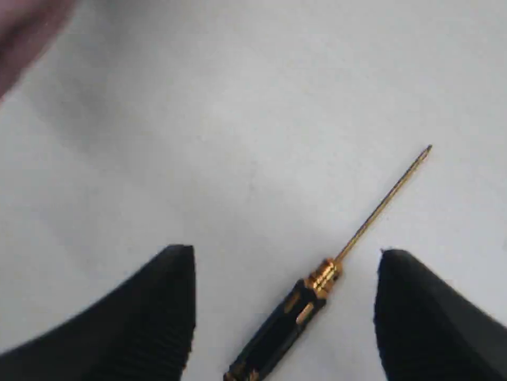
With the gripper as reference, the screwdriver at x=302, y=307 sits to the right.
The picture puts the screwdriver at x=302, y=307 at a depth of 25 centimeters.
